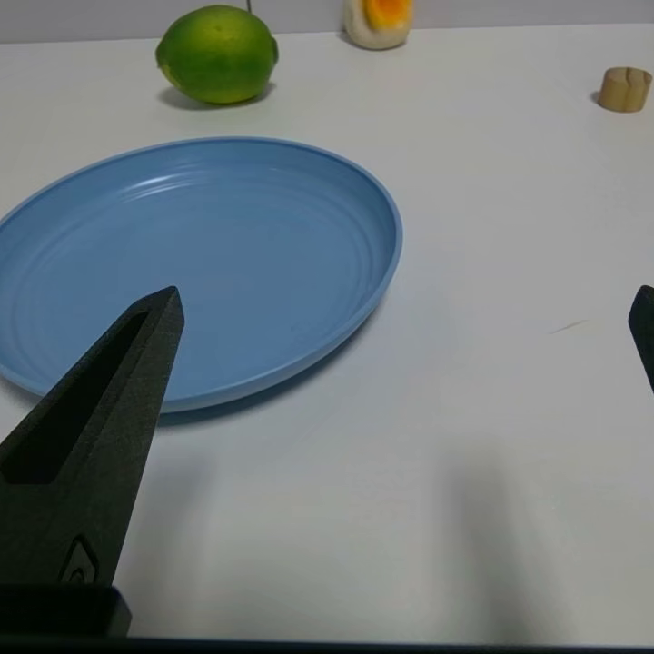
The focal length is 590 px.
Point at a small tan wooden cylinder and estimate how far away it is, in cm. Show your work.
Pixel: (625, 87)
Endpoints: (602, 83), (646, 95)
Apparent size = √((646 - 602)² + (95 - 83)²) = 46 px
True size ≈ 3.1 cm
Distance from the camera = focal length · true size / apparent size = 590 · 3.1 / 46 = 39.8 cm
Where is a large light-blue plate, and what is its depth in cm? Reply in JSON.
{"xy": [253, 221], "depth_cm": 31.8}
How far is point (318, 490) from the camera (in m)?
0.207
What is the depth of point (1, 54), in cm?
55.2
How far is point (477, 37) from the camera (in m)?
0.538
